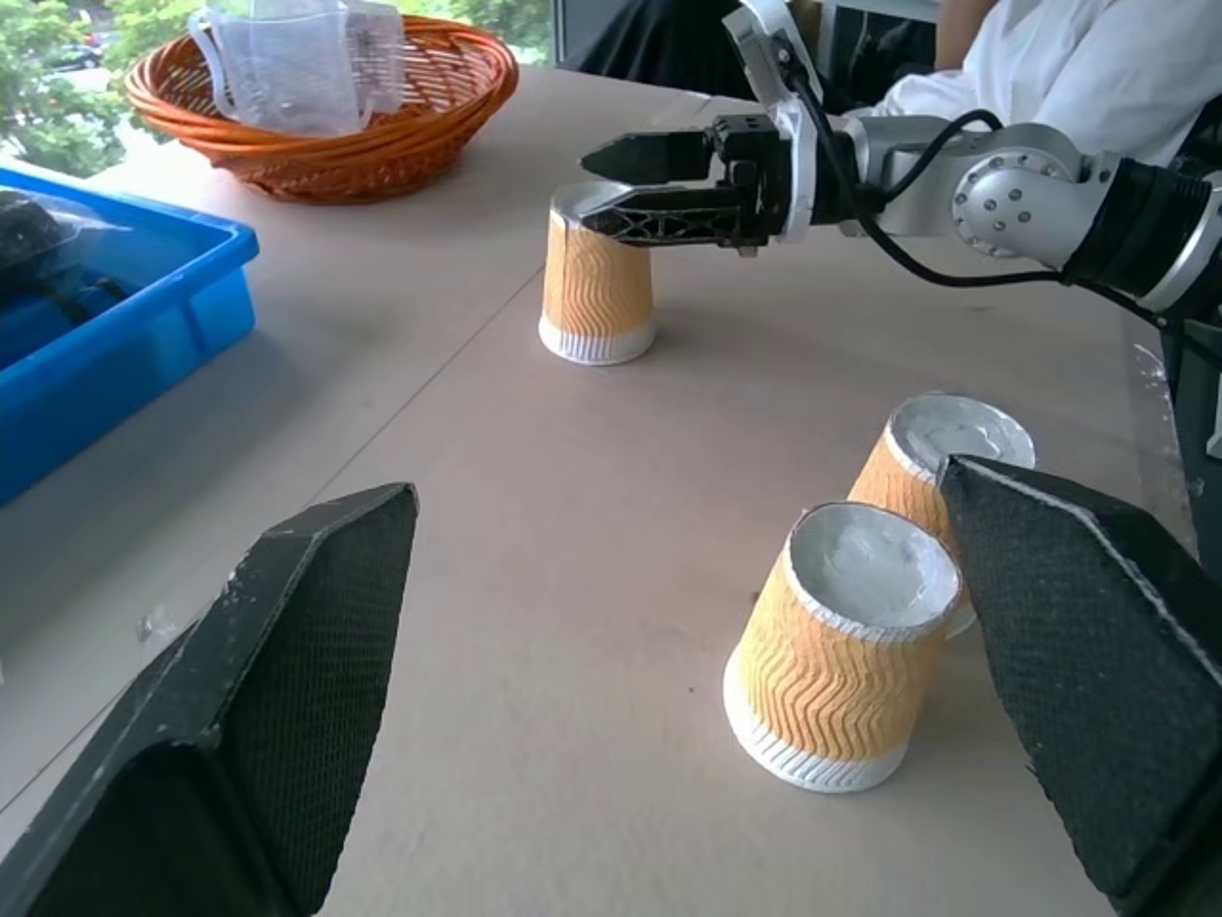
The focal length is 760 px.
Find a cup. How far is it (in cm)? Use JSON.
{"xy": [829, 673], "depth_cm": 22.8}
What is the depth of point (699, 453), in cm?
38.5
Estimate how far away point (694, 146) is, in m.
0.387
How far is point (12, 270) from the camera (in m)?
0.353
